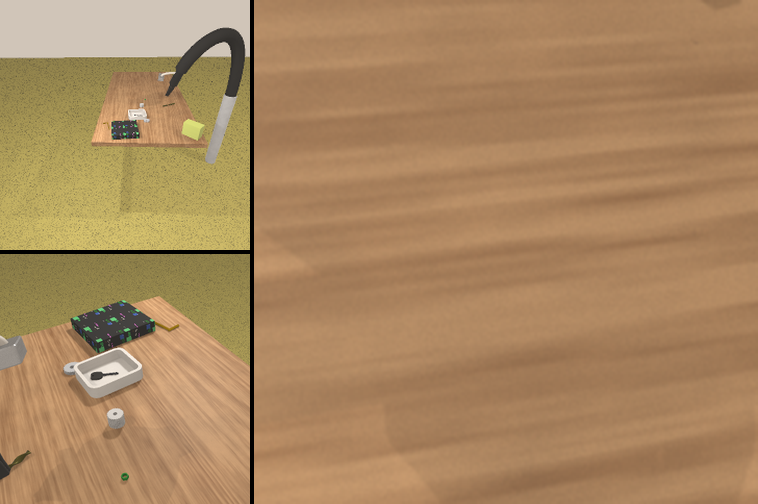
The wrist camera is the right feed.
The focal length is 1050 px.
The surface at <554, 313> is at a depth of 19.4 centimeters.
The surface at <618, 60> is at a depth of 20.6 centimeters.
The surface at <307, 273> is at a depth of 19.1 centimeters.
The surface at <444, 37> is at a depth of 20.3 centimeters.
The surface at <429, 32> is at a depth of 20.3 centimeters.
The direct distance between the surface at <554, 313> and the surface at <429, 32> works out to 5.5 centimeters.
